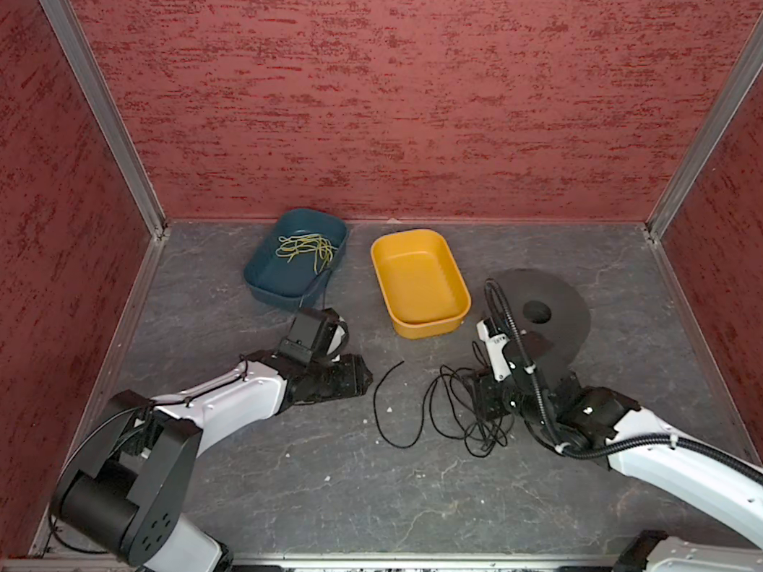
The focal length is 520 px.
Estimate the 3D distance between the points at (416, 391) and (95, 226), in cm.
70.2
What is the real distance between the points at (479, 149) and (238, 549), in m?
0.86
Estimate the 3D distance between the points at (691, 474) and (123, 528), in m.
0.52
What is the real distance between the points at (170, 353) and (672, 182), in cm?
113.0
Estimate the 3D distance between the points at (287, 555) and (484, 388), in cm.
40.5
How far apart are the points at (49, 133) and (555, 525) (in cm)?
104.9
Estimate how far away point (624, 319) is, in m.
1.08
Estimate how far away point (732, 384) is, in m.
1.01
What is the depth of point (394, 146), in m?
1.10
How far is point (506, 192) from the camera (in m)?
1.20
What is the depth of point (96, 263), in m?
1.03
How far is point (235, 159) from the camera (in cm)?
113.0
